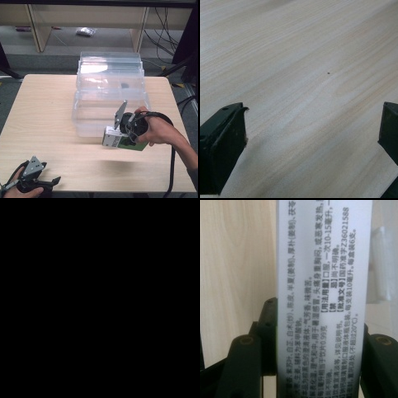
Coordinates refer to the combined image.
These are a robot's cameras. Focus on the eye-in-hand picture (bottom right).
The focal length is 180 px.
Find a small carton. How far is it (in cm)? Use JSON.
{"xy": [324, 295], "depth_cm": 6.3}
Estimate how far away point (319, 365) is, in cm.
6.8
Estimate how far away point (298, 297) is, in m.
0.063
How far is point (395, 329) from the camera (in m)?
0.264
